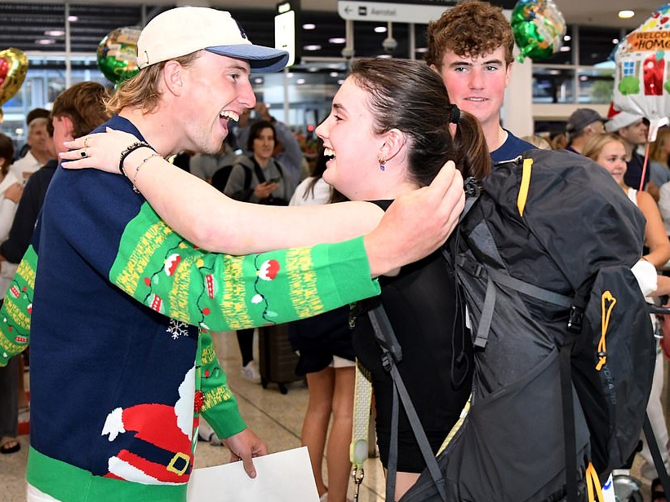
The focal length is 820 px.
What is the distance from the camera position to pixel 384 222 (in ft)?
4.31

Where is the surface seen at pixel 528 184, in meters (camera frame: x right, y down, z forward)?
(0.35, -0.12, 1.49)

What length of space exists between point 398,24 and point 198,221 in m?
13.6

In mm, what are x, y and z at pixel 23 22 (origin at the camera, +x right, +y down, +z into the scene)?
(-4890, -3590, 12890)

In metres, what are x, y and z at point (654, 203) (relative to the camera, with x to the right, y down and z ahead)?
(1.68, -0.25, 4.39)

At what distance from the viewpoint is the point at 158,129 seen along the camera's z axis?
1654mm

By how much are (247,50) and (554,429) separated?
92 cm

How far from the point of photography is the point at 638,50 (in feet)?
14.7

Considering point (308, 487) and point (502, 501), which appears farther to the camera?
point (308, 487)

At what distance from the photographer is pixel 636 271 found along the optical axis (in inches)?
95.4

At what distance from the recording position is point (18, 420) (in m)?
5.36

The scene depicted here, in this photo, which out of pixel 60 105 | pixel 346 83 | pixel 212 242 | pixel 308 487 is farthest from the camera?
pixel 60 105

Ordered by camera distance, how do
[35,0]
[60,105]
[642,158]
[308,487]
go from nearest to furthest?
[308,487]
[60,105]
[642,158]
[35,0]

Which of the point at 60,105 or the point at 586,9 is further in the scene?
the point at 586,9

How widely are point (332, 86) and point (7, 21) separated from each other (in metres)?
5.35

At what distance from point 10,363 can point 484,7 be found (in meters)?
3.56

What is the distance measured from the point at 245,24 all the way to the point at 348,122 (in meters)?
11.9

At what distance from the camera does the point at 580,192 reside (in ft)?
4.74

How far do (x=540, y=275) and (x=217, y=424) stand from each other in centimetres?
91

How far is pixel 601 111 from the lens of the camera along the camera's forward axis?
15192 mm

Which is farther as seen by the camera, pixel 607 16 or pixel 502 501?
pixel 607 16

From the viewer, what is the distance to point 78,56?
1319cm

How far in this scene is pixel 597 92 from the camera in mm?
15747
